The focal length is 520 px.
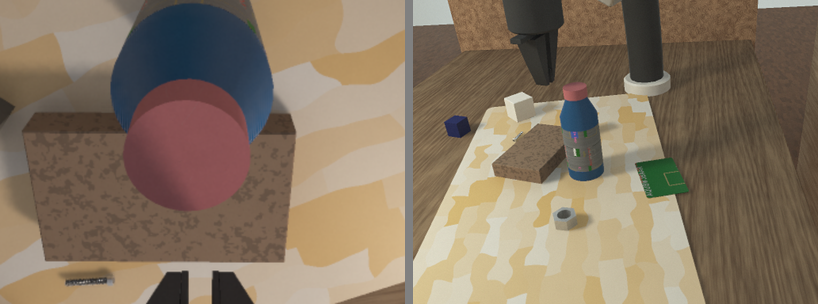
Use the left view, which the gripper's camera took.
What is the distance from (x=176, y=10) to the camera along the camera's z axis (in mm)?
149

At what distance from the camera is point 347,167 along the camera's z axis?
27.0cm

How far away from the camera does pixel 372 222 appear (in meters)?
0.287

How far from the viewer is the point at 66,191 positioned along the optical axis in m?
0.253

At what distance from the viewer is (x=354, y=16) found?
23.2 cm

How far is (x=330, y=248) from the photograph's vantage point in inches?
11.64

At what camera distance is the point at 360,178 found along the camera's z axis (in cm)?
27.3

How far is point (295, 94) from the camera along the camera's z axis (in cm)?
25.1
